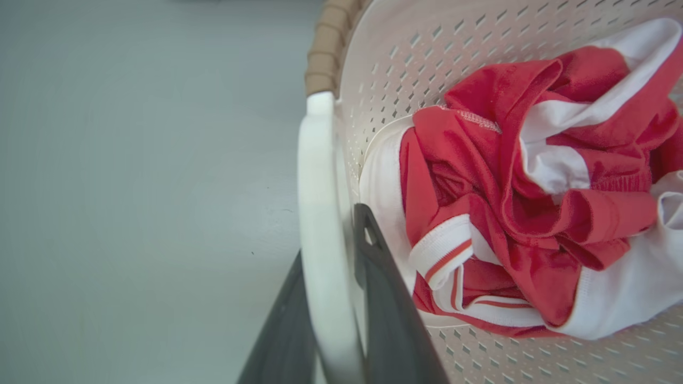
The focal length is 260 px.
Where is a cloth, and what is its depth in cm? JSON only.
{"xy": [508, 191], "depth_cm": 14.5}
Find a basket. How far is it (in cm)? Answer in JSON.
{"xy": [397, 48], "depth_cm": 13.7}
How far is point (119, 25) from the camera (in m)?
0.229
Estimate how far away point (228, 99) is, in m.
0.237
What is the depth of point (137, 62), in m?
0.234
